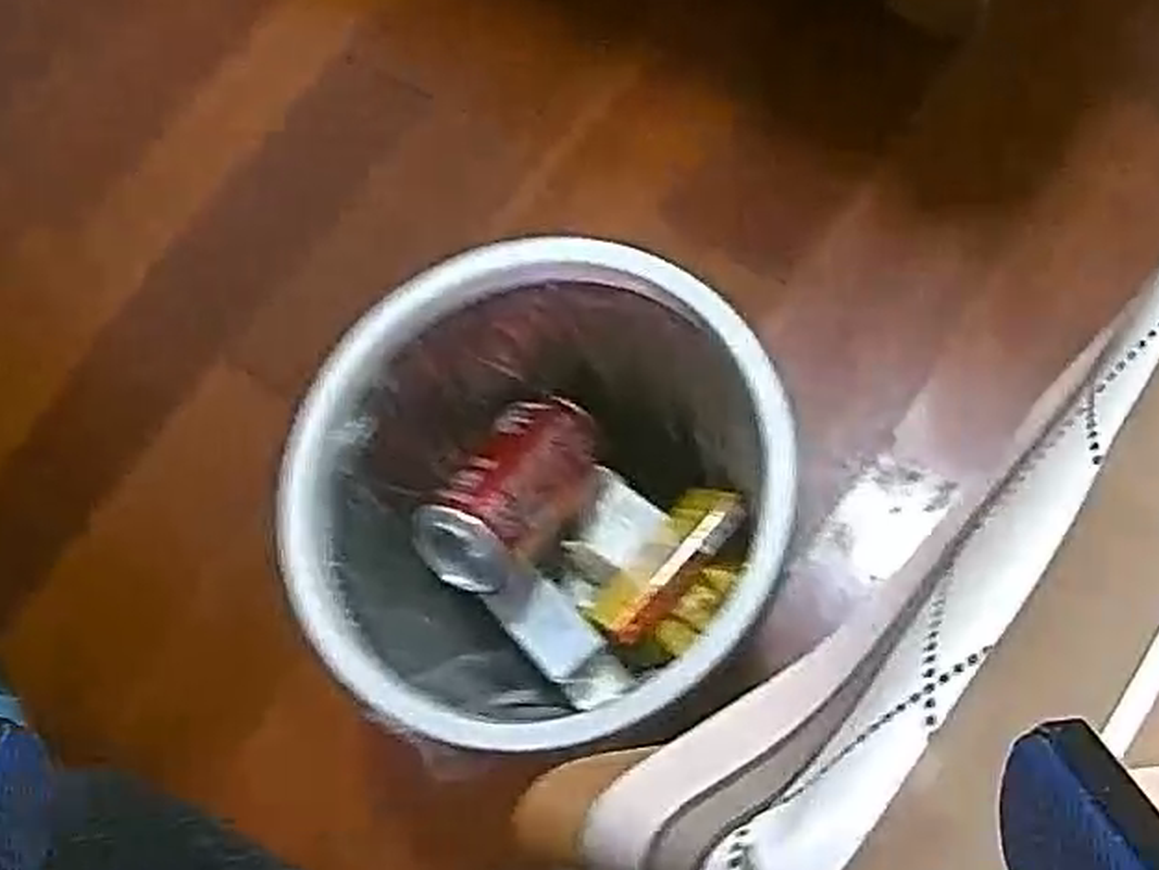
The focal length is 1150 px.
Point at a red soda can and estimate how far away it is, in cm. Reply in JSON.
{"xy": [506, 509], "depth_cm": 60.5}
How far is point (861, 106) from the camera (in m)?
0.87
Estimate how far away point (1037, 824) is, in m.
0.10
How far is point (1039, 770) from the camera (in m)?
0.10
